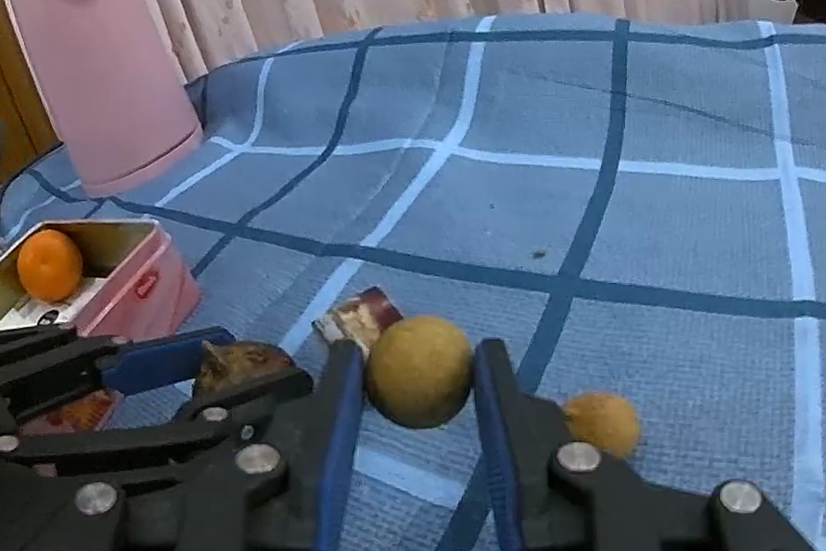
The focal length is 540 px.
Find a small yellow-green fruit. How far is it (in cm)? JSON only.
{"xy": [417, 379], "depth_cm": 11.5}
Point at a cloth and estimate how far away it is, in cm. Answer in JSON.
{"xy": [760, 232], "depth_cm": 21.5}
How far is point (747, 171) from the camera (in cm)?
25.2
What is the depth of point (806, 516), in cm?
10.8
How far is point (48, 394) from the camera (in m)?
0.144
